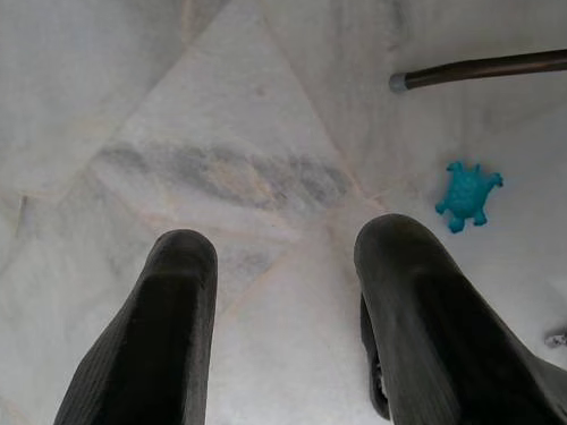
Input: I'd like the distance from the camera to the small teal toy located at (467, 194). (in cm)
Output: 64.8 cm
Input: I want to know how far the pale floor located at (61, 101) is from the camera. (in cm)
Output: 75.7 cm
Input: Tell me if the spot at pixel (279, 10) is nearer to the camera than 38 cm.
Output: no
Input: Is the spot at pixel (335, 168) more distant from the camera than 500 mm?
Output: yes
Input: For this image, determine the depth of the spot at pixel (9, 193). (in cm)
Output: 75.9 cm
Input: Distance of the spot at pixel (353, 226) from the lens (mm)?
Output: 675 mm
